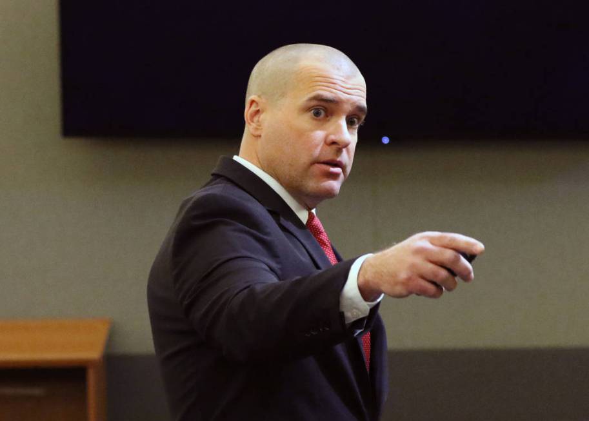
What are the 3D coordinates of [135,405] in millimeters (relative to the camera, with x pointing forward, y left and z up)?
(6898, 617, -756)

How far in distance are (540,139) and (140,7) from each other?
5.54 ft

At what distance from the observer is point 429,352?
7109mm

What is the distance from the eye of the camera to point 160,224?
6.86 meters

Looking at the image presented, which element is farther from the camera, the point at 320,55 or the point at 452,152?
the point at 452,152

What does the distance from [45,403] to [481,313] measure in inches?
77.3

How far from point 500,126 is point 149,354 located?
1619mm

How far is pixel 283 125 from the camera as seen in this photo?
3266mm

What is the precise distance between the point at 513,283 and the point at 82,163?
180 cm

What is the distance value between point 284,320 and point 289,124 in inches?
39.1

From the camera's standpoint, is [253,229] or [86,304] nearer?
[253,229]

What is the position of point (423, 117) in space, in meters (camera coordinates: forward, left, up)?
(6.82, -0.49, 0.36)

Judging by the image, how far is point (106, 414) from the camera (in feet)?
22.6

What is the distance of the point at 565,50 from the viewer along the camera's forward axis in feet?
22.7

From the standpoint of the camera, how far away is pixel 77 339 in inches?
249

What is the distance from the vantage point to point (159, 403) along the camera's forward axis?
6918 mm

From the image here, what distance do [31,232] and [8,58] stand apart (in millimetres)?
662

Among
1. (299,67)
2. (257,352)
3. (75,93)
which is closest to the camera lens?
(257,352)

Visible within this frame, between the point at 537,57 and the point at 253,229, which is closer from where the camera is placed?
the point at 253,229

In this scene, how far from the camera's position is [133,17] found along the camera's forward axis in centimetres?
654

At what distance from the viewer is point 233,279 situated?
2.43 m

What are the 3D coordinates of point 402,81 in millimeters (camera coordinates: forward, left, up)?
(6773, -409, 490)

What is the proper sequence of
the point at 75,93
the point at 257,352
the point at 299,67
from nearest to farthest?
1. the point at 257,352
2. the point at 299,67
3. the point at 75,93
